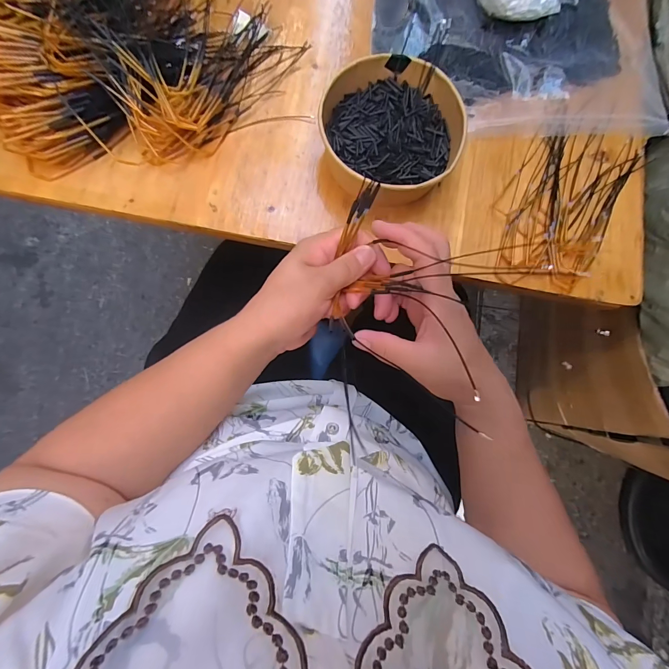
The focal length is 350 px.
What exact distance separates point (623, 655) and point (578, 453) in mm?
1008

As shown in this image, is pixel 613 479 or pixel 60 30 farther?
pixel 613 479

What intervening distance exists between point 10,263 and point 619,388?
153.9 centimetres

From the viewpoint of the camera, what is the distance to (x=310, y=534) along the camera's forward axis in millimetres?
192

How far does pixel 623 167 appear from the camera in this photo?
0.396m

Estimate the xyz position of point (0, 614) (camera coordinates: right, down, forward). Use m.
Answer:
(-0.136, 0.114, 0.142)

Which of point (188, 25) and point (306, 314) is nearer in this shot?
point (306, 314)

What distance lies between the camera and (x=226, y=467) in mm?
228

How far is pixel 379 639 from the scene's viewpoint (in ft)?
0.494

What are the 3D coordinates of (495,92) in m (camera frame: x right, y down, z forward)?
(0.182, -0.274, 0.395)

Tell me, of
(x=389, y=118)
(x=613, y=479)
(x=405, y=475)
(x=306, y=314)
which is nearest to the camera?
(x=306, y=314)

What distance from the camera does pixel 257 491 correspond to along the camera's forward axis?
0.656 ft

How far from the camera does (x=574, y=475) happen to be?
0.971 meters

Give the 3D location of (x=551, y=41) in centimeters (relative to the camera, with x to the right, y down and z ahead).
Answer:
(24.8, -33.4, 39.8)

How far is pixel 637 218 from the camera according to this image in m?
0.389

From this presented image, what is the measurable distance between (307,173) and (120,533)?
13.58 inches

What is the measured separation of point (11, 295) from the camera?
1010 mm

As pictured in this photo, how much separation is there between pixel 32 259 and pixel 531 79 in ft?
4.164

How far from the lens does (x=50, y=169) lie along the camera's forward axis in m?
0.347

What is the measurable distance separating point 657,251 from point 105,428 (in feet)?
2.277

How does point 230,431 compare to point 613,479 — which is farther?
point 613,479

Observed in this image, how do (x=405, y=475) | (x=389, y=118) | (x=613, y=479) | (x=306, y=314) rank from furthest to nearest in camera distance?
(x=613, y=479), (x=389, y=118), (x=405, y=475), (x=306, y=314)

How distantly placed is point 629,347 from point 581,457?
0.561 m
